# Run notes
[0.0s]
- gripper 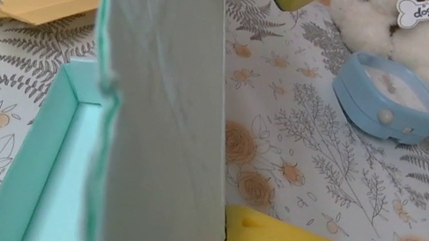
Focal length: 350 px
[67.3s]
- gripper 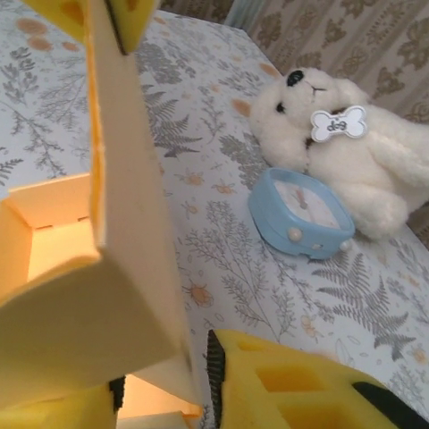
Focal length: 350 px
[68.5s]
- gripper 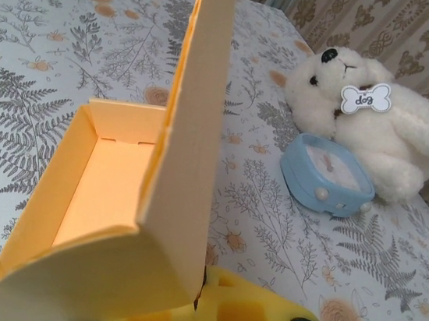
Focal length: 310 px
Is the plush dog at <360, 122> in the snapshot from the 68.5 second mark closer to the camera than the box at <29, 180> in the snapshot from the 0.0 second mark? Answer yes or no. No.
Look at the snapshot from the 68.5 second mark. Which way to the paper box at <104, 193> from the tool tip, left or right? left
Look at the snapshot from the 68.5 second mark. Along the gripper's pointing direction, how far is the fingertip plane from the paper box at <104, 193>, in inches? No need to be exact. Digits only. 5
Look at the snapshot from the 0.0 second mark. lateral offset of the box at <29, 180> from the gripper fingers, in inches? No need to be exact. left: 4
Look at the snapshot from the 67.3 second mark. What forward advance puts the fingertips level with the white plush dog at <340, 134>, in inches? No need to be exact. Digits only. 12
